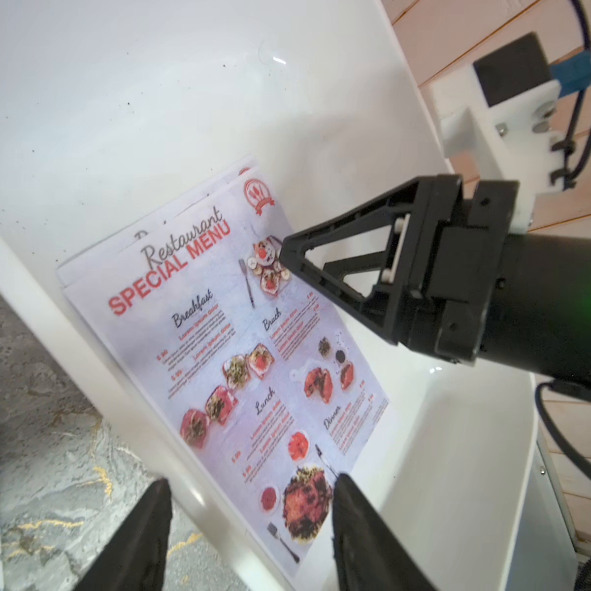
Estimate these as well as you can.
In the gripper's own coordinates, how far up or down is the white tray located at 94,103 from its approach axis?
9.6 cm up.

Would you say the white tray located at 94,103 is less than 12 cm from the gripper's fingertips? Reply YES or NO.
NO.

